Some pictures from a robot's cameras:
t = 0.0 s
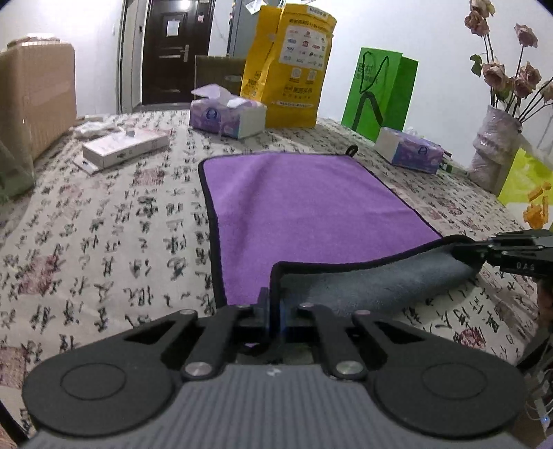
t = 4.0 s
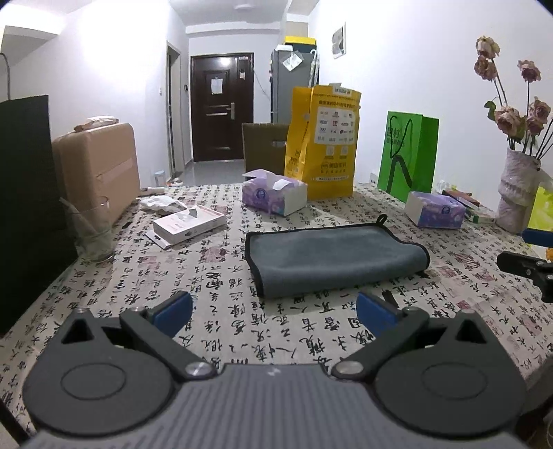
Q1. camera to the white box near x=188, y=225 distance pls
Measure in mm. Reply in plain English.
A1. I'd estimate 491 millimetres.

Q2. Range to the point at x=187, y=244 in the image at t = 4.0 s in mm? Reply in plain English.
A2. 465 millimetres, roughly.

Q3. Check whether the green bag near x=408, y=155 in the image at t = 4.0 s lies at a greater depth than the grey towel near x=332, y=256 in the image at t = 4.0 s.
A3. yep

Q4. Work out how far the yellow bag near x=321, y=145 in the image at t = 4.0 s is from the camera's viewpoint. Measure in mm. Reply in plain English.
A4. The yellow bag near x=321, y=145 in the image at t = 4.0 s sits about 606 millimetres away.

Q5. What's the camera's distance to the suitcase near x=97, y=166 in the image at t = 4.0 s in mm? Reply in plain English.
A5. About 422 millimetres from the camera.

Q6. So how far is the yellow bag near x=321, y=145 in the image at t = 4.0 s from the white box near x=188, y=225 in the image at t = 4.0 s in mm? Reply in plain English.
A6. roughly 366 millimetres

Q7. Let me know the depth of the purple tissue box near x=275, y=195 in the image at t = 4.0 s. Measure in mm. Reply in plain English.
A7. Approximately 573 millimetres.

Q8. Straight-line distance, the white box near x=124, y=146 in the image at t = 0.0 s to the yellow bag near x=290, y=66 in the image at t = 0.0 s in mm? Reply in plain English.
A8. Roughly 369 millimetres.

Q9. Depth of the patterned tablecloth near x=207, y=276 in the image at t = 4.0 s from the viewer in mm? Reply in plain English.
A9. 380 millimetres.

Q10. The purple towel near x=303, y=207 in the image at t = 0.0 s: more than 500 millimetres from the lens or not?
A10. nope

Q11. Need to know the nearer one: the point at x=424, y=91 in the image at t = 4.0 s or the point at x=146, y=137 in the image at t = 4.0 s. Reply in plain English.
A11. Pretty sure it's the point at x=424, y=91 in the image at t = 4.0 s.

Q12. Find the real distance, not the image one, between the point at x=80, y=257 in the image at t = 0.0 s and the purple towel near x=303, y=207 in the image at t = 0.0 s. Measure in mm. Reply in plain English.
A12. I'd say 240 millimetres.

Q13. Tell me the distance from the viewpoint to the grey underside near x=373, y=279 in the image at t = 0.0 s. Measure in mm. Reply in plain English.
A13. Maybe 197 millimetres.

